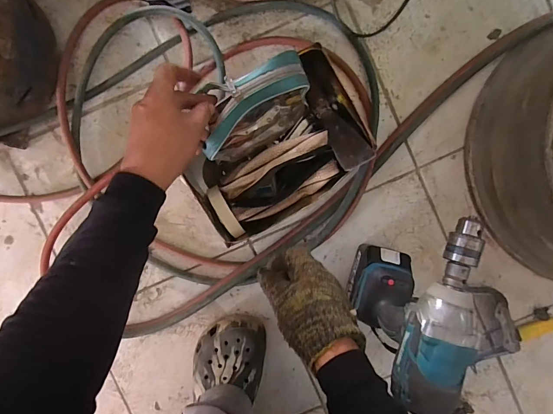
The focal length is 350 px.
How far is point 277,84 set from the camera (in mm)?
425

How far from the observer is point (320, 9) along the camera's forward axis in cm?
57.4

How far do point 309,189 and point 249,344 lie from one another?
25.4 cm

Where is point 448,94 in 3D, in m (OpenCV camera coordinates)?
(0.277, -0.182, 0.572)

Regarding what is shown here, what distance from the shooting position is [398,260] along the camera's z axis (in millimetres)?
526

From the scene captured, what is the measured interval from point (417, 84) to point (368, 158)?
20.4cm

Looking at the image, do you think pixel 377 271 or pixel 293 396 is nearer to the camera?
pixel 377 271

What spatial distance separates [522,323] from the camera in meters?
0.602

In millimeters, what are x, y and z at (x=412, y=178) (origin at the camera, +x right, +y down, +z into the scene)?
(225, -47, 584)

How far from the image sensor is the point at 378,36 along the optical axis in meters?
0.577

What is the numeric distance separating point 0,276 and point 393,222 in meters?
0.655

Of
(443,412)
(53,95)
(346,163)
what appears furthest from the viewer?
(53,95)

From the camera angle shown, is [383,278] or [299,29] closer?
[383,278]

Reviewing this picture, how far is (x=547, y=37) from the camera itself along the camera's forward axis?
21.75 inches

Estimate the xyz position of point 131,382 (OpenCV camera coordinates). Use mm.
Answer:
(-244, 295, 575)

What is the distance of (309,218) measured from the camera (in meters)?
0.563

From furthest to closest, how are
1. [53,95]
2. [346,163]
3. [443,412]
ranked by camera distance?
[53,95], [346,163], [443,412]

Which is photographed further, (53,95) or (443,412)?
(53,95)

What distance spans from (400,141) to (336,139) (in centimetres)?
12.8

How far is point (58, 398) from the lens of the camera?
28.1cm

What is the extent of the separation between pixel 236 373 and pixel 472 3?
0.709 metres

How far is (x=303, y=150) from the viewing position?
48.9 centimetres

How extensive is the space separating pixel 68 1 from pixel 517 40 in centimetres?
73.6
